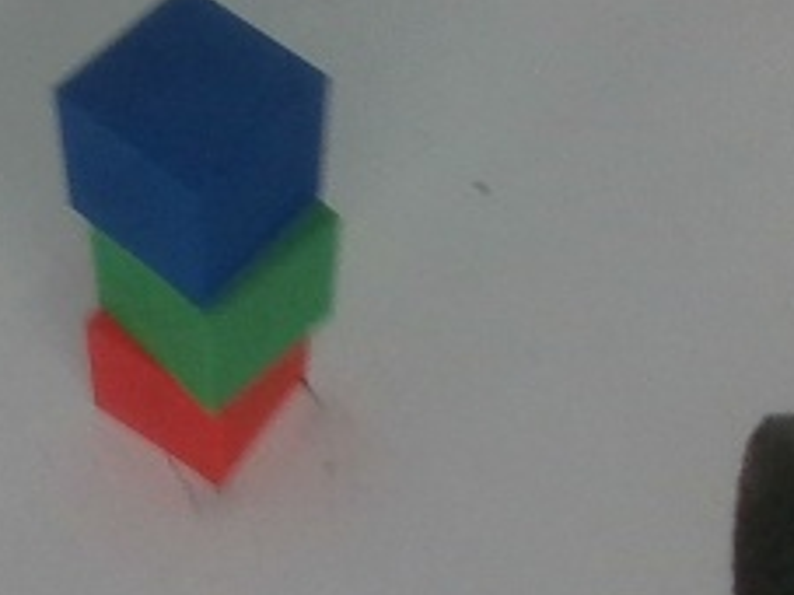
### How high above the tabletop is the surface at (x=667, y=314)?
0.0 centimetres

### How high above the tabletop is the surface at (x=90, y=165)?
12.4 centimetres

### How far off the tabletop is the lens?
45.5 centimetres

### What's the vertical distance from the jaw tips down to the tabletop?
34.2 centimetres

